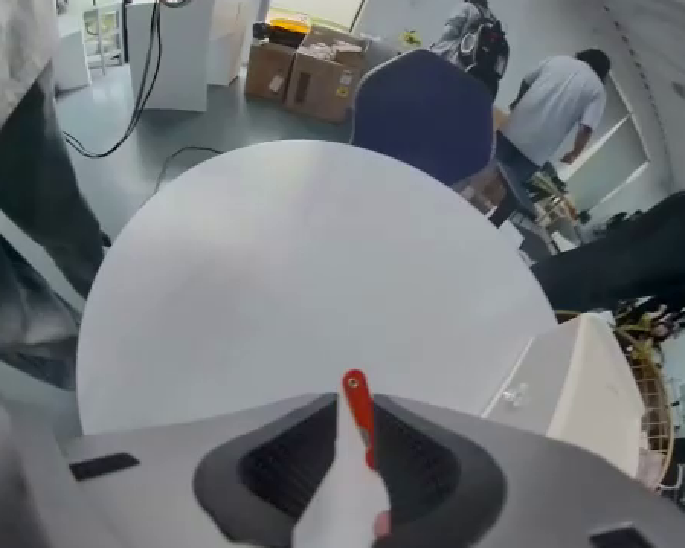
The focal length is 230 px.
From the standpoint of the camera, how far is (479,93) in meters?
0.54

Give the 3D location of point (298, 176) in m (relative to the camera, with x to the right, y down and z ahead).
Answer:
(-0.047, -0.103, 0.232)

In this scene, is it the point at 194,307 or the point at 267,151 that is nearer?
the point at 194,307

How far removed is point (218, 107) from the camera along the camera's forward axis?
5.014ft

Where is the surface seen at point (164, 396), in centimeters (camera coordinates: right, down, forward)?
(-9.3, 6.2, 9.4)

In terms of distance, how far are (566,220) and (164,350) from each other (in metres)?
4.80

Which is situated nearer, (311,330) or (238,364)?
(238,364)

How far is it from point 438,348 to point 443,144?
724 millimetres

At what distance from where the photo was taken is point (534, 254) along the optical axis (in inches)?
31.45

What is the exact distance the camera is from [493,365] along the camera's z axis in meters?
0.17

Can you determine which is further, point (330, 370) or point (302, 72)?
point (302, 72)

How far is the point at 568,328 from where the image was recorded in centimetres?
15.6

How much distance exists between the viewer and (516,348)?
194 mm

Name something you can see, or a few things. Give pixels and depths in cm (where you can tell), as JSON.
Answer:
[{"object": "utility knife", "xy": [357, 409]}, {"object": "round white table", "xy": [301, 264], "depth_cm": 16.9}]

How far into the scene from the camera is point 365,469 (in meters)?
0.10

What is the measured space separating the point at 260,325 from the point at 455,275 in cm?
19.2

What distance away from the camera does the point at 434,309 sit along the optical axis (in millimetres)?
186

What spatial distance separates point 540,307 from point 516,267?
0.222 ft
